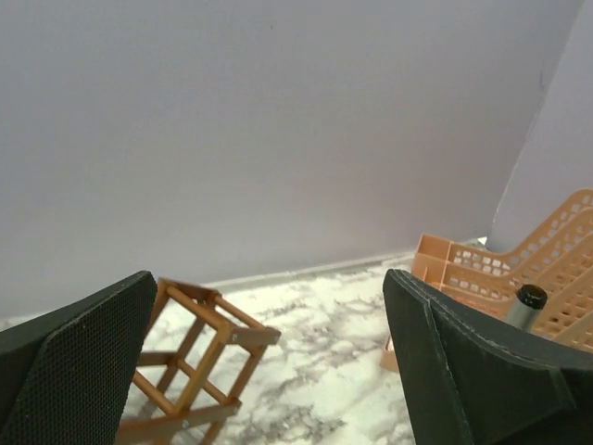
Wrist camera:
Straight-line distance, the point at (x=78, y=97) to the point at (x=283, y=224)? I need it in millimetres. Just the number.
427
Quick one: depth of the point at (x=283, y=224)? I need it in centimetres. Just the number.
82.5
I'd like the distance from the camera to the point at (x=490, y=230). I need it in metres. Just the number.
1.076
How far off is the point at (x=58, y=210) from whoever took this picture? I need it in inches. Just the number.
25.5
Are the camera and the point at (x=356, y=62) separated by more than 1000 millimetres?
no
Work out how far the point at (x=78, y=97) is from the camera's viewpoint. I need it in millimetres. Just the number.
570
